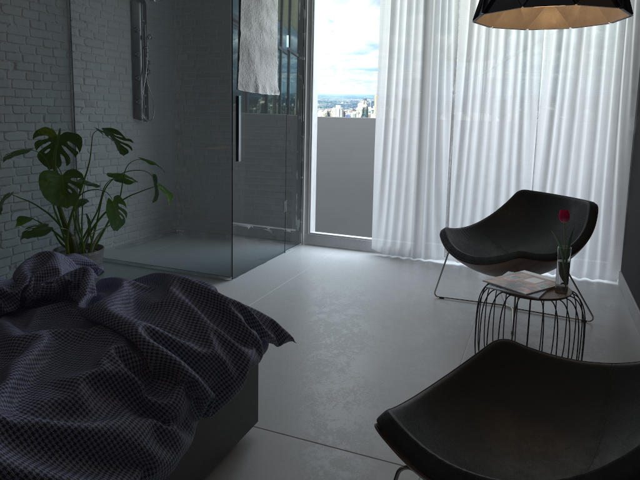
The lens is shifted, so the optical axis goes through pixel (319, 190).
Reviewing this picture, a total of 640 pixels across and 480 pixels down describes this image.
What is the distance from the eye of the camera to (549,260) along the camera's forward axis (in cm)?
296

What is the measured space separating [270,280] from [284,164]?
1.06m

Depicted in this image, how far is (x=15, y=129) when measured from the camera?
3.77 metres

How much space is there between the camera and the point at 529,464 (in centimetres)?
143

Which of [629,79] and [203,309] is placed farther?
[629,79]

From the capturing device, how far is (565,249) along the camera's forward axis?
2283mm

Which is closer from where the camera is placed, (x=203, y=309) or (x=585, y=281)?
(x=203, y=309)

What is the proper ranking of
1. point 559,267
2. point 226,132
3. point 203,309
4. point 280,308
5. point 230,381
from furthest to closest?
point 226,132
point 280,308
point 559,267
point 203,309
point 230,381

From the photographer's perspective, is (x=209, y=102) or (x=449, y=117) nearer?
(x=209, y=102)

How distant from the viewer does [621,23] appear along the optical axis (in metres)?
3.73

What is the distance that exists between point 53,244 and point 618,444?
12.7 ft

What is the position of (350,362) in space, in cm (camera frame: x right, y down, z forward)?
(15, 81, 261)

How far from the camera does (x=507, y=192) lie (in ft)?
13.6

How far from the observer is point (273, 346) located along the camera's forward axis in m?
2.78

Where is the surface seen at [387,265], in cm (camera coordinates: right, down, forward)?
(52, 58, 429)

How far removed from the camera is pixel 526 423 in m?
1.57

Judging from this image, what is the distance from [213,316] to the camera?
5.45 feet

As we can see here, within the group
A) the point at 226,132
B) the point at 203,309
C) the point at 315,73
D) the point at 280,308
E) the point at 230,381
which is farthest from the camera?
the point at 315,73

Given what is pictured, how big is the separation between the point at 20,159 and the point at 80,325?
2.67m

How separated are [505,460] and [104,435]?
999 millimetres

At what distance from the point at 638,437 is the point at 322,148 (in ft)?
12.0

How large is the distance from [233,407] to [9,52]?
3.04 m

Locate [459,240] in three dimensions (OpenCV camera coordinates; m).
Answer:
(0.88, 0.32, 3.50)
